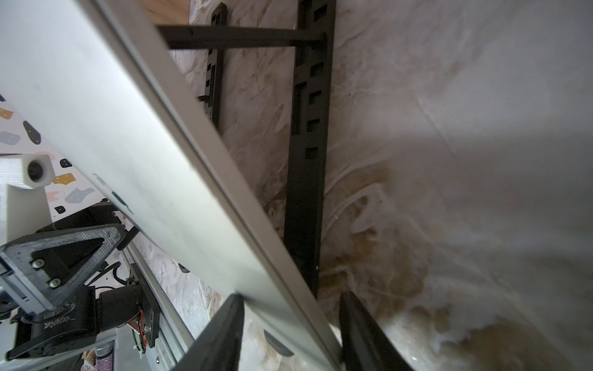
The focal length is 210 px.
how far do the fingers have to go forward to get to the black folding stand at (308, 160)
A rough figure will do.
7 centimeters

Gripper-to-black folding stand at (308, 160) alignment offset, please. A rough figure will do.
right 1 centimeter; up 4 centimeters

